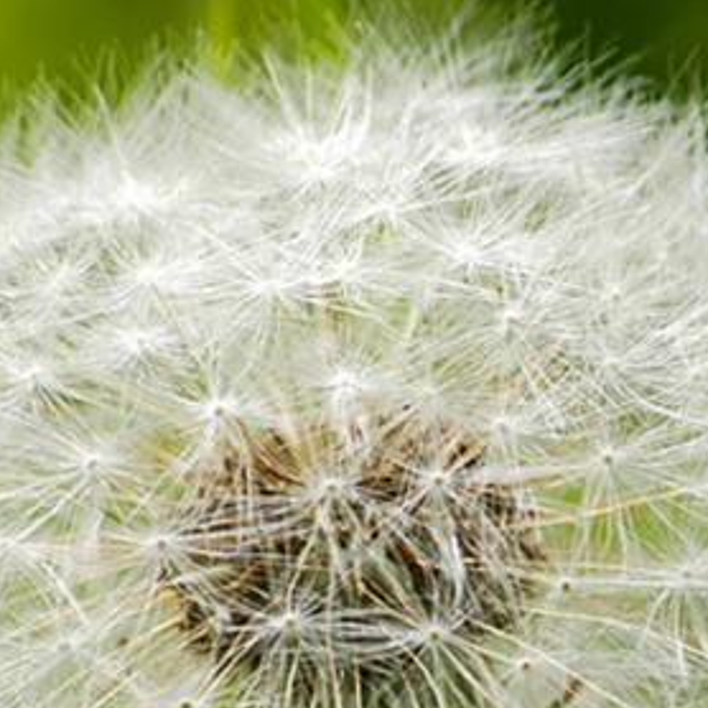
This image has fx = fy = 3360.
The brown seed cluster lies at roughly 12.0 cm from the camera.
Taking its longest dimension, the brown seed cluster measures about 1.4 cm.
